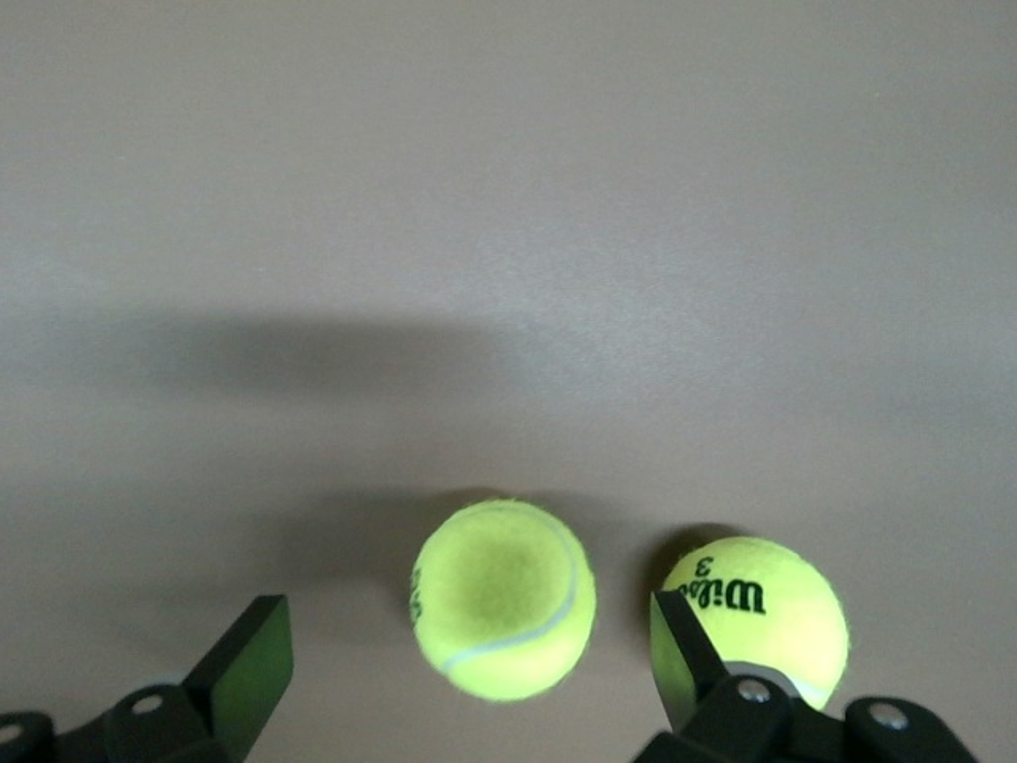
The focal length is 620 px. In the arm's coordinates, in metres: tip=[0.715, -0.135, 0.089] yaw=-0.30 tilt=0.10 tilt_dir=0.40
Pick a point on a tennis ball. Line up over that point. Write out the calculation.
Tennis ball: pixel (502, 600)
Spot straight below the gripper: (469, 555)
Offset right in the image ≈ 0.010 m
Offset up in the image ≈ -0.013 m
Image right, in the arm's axes = (cos(yaw), sin(yaw)) = (cos(-0.30), sin(-0.30)) = (0.955, -0.296)
Image up, in the arm's axes = (-sin(yaw), cos(yaw)) = (0.296, 0.955)
Move = offset right × image right + offset up × image up = 0.010 × (0.955, -0.296) + (-0.013) × (0.296, 0.955) = (0.006, -0.015) m
New position = tip + move = (0.715, -0.135) + (0.006, -0.015) = (0.721, -0.150) m
Distance to move = √(0.006² + (-0.015)²) = 0.016 m
Lined up before moving (within 0.02 m)? 0.016 < 0.02, so yes
